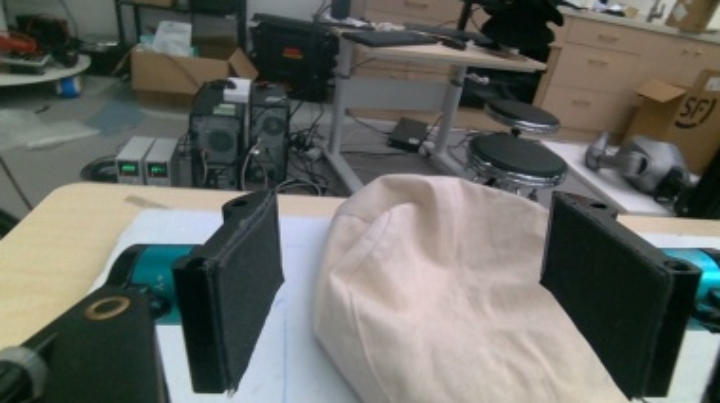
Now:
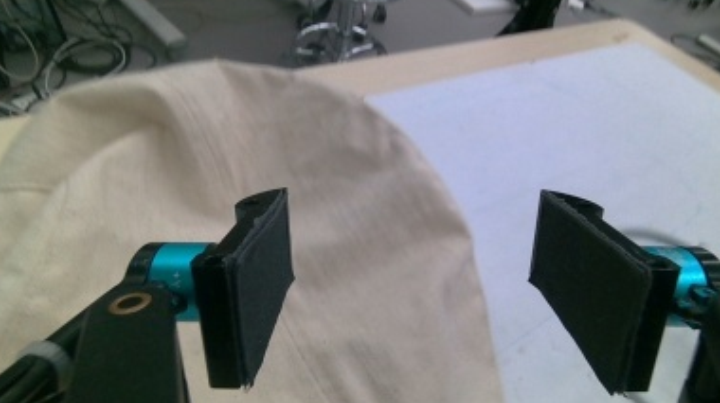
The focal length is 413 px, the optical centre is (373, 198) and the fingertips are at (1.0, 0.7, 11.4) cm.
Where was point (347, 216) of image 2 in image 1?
[528, 272]
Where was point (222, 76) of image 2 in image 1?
[459, 185]
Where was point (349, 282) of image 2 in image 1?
[526, 311]
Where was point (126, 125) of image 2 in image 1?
[403, 200]
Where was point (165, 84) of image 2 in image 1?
[434, 181]
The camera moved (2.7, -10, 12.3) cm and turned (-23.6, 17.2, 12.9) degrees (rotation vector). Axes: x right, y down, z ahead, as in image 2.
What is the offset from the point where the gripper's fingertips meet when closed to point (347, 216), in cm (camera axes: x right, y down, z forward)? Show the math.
In image 1: (528, 272)
Lens distortion: small
Without the rotation = (528, 272) rotated by (23.6, -17.2, -12.9) degrees = (392, 78)
Disparity in y = 78 - 216 = -138 px
Pixels from centre = 78 - 198 = -120 px
Depth = (focal length * move down - pixels from centre * move ahead) / disparity = (413 * (-10) - (-120) * 12.3) / (-138) = (-4130 - (-1476)) / (-138) = -2654 / (-138) = 19.2 cm
Right of the camera = (x - centre x) * depth / focal length = (347 - 373) * 19.2 / 413 = -1.2 cm
Down from the camera = (y - centre y) * depth / focal length = (216 - 198) * 19.2 / 413 = 0.8 cm
From the fingertips = (right, down, depth) - fingertips = (-1.2, 0.8, 19.2) - (1.0, 0.7, 11.4) = (-2.2, 0.1, 7.8) cm
Is that point where the fingertips would close? no
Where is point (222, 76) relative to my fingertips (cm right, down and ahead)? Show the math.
In image 1: (459, 185)
Lens distortion: small
Without the rotation = (459, 185) rotated by (23.6, -17.2, -12.9) degrees = (309, -3)
Disparity in x = 309 - 222 = 87 px
Pixels from centre = 309 - 373 = -64 px
Depth = (focal length * move right - pixels from centre * move ahead) / disparity = (413 * 2.7 - (-64) * 12.3) / 87 = (1115.1 - (-787.2)) / 87 = 1902.3 / 87 = 21.9 cm
Right of the camera = (x - centre x) * depth / focal length = (222 - 373) * 21.9 / 413 = -8.0 cm
Down from the camera = (y - centre y) * depth / focal length = (76 - 198) * 21.9 / 413 = -6.5 cm
From the fingertips = (right, down, depth) - fingertips = (-8.0, -6.5, 21.9) - (1.0, 0.7, 11.4) = (-9.0, -7.2, 10.5) cm
Is that point where the fingertips would close? no
